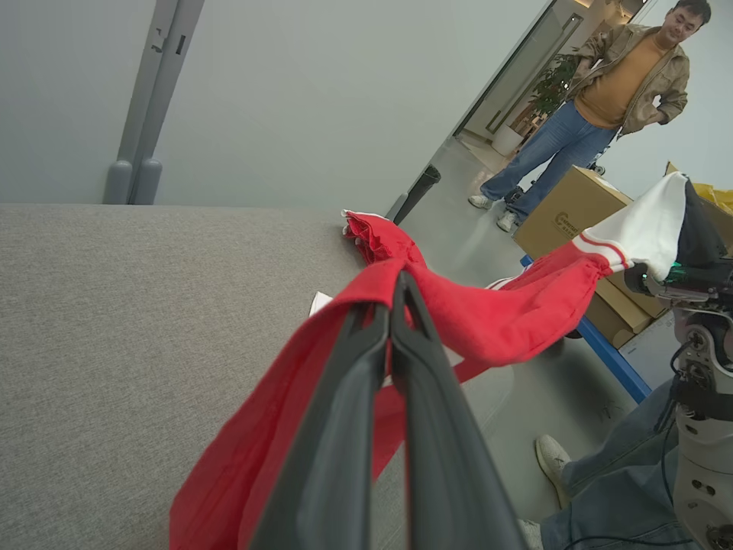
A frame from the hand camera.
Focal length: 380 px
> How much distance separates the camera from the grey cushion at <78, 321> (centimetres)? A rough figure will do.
Somewhere near 32 centimetres.
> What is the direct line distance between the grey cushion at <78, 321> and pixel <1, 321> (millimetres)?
I'd say 51 millimetres.
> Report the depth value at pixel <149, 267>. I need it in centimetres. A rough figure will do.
41 centimetres.
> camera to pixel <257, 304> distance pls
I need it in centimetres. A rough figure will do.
That's 46 centimetres.
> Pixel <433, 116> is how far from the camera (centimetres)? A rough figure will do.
Around 121 centimetres.
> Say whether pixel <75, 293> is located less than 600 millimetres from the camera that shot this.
yes
